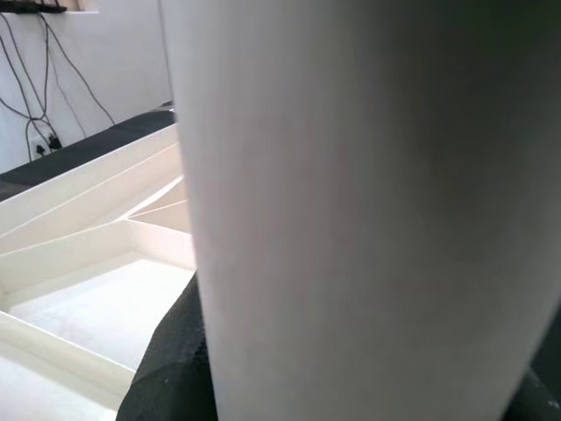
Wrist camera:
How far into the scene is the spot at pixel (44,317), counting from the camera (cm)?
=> 21.7 cm.
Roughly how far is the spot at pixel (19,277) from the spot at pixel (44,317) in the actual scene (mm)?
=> 41 mm.
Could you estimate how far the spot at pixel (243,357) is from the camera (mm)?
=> 63 mm.
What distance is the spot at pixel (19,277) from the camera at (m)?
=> 0.237 m.
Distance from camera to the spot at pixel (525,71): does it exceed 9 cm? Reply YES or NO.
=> NO.
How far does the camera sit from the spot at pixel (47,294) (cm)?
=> 23.5 cm.
